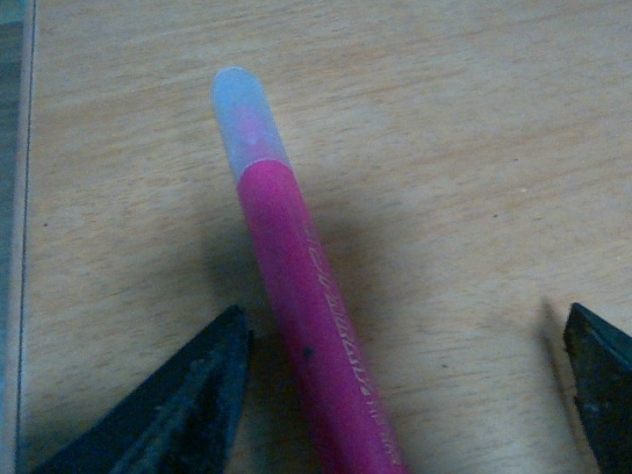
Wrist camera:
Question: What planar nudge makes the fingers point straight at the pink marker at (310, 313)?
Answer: Left: 0.020 meters; up: 0.003 meters.

